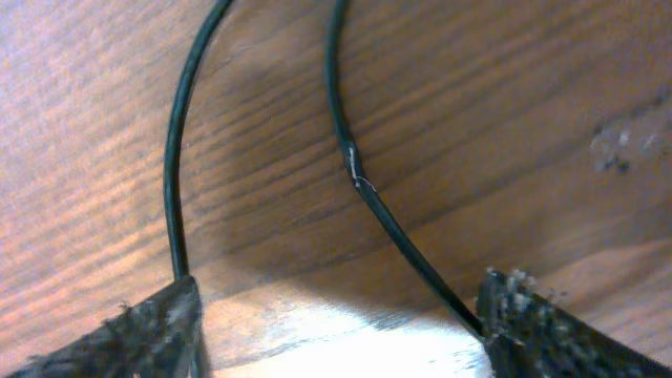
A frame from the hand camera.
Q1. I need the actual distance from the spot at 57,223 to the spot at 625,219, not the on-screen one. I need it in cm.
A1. ~20.6 cm

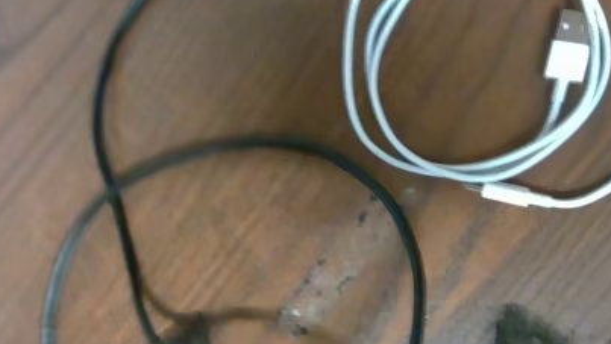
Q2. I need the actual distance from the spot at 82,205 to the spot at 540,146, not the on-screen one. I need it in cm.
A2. ~21.0 cm

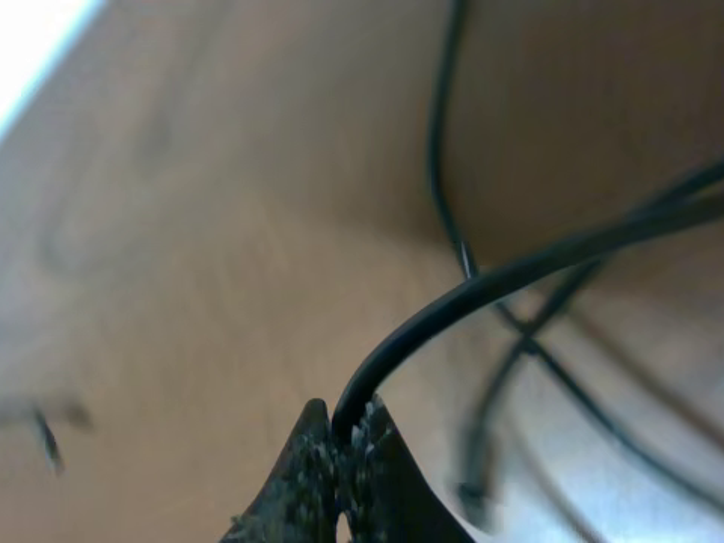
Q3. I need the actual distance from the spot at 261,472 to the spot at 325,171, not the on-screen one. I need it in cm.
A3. ~13.1 cm

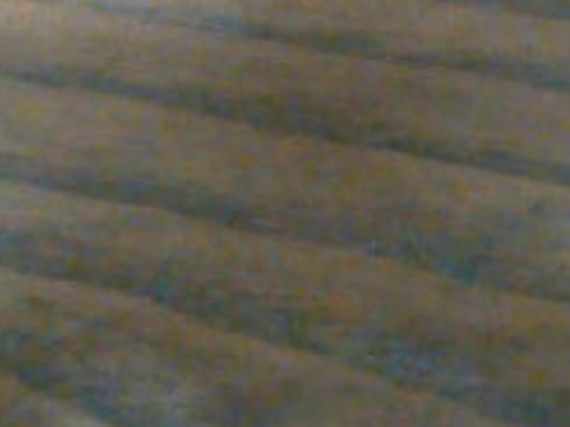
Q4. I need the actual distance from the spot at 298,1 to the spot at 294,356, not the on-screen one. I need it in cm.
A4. ~4.5 cm

